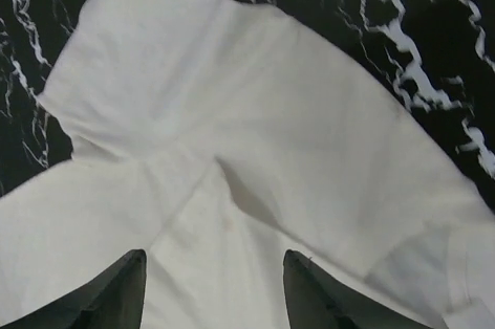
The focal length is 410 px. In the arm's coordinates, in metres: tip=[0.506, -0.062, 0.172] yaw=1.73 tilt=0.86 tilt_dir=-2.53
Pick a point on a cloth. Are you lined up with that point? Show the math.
Cloth: pixel (236, 144)
Going straight down, the gripper lands at: (319, 208)
Gap right in the picture: about -0.061 m
Gap up in the picture: about 0.046 m
Picture right, in the arm's axes = (cos(yaw), sin(yaw)) = (cos(1.73), sin(1.73)) = (-0.159, 0.987)
Picture up, in the arm's axes = (-sin(yaw), cos(yaw)) = (-0.987, -0.159)
Move = gap right * picture right + gap up * picture up = -0.061 * (-0.159, 0.987) + 0.046 * (-0.987, -0.159) = (-0.036, -0.068) m
New position = tip + move = (0.506, -0.062) + (-0.036, -0.068) = (0.470, -0.130) m
Distance to move = sqrt((-0.036)^2 + (-0.068)^2) = 0.077 m
Lined up (within 0.02 m)? 0.077 >= 0.02, so no
